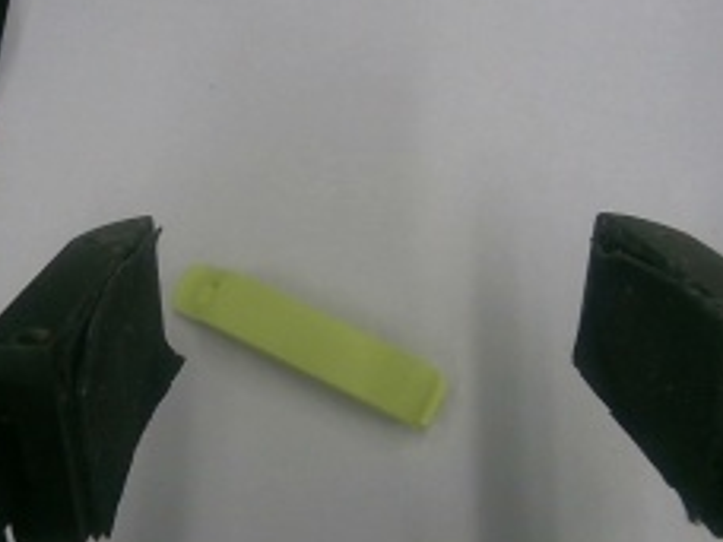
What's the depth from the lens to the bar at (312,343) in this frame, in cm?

Looks like 14.6 cm.

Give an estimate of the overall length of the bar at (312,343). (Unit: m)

Probably 0.067 m.

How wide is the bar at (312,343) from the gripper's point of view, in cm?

Close to 1.3 cm.

